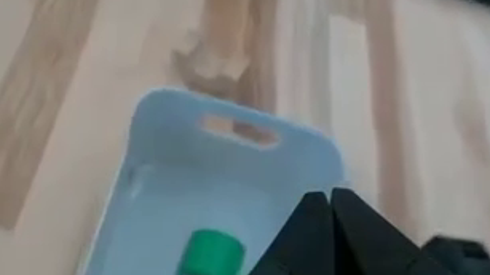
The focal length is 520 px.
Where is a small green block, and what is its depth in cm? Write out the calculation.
Position in the image: (213, 253)
Endpoints: (185, 249), (239, 267)
Size in the image = √((239 − 185)² + (267 − 249)²) = 57 px
Actual size ≈ 3.8 cm
Distance from the camera = focal length × actual size / size in the image = 520 × 3.8 / 57 = 34.7 cm
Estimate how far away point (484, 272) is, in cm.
26.2
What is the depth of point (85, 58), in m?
0.416
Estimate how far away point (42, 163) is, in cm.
35.4
